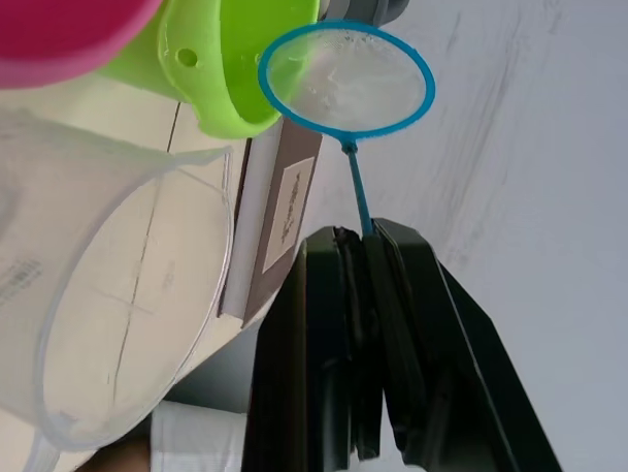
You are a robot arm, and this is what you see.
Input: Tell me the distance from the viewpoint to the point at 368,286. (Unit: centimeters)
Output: 7.0
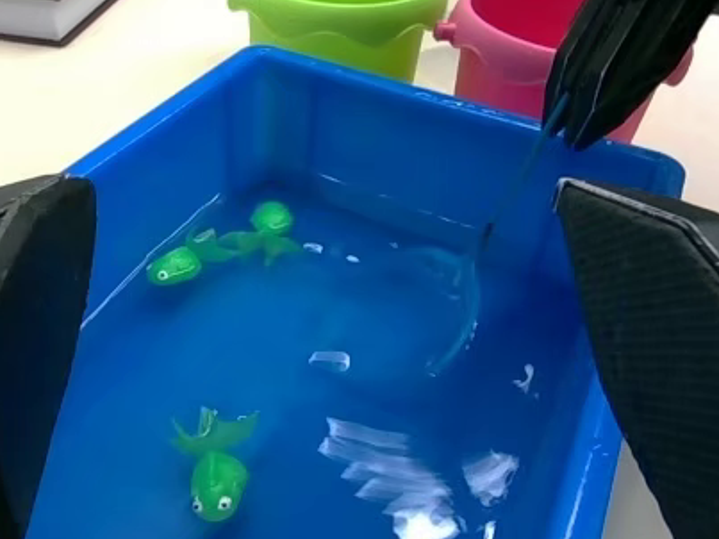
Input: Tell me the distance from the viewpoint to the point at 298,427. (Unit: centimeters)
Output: 24.1
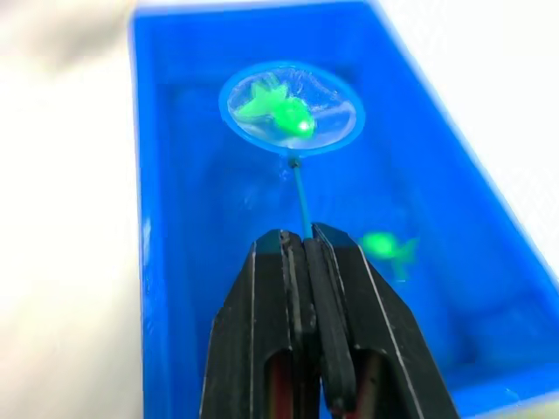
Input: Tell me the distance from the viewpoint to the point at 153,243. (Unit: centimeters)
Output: 14.5
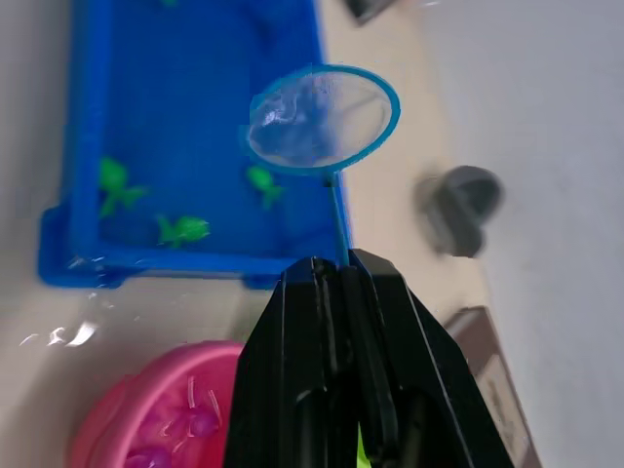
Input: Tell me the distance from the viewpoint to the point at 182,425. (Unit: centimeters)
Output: 22.0
